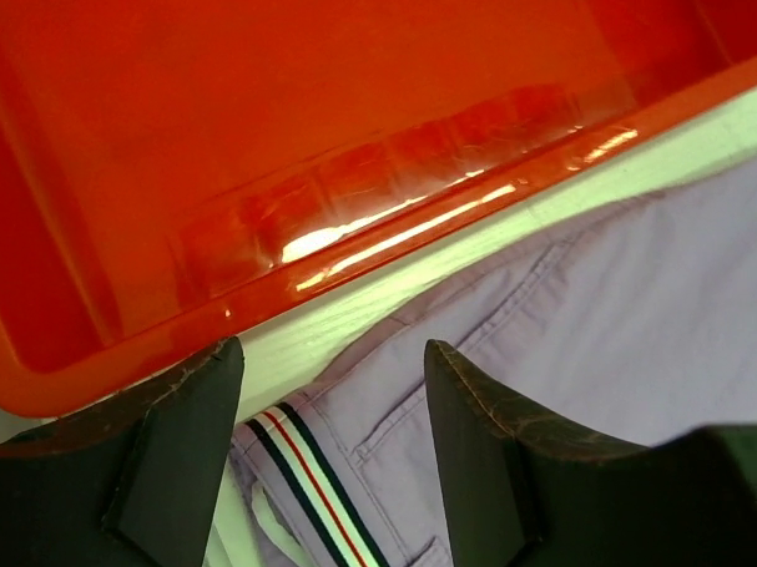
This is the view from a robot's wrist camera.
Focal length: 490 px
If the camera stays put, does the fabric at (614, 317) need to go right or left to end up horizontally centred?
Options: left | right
left
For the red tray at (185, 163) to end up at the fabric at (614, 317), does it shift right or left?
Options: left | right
right
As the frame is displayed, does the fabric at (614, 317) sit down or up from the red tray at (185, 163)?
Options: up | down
down
